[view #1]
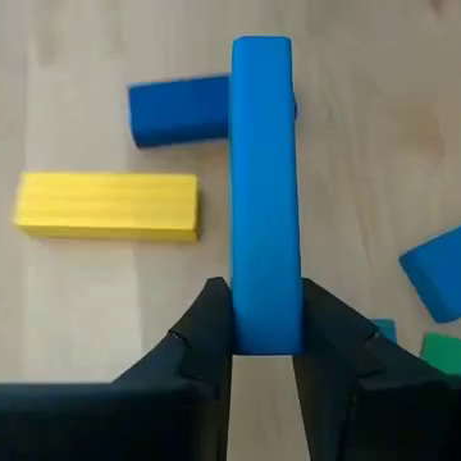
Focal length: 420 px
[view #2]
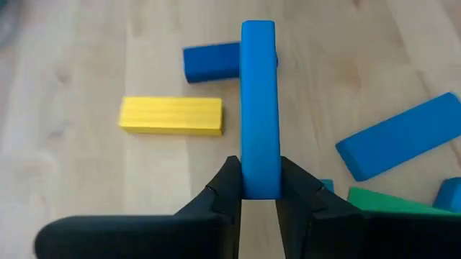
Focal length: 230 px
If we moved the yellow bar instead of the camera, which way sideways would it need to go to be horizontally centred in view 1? Right
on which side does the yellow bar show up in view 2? Left
